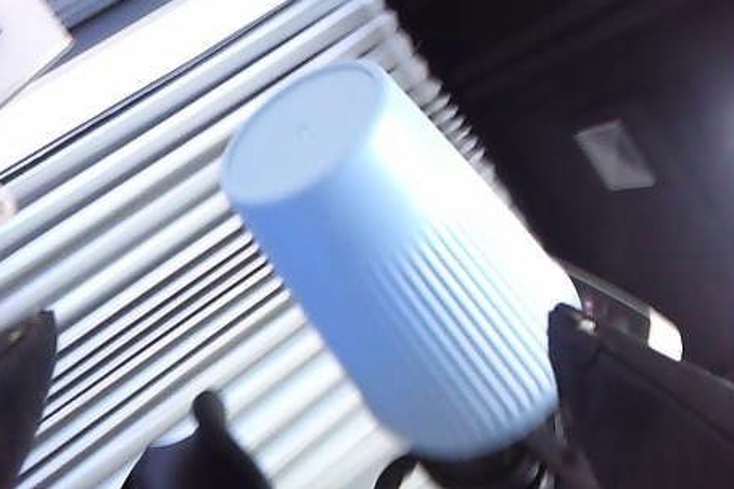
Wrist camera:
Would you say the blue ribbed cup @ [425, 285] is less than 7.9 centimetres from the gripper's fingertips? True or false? False
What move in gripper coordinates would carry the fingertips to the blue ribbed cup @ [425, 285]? Right 4.0 centimetres, down 4.2 centimetres and forward 9.5 centimetres
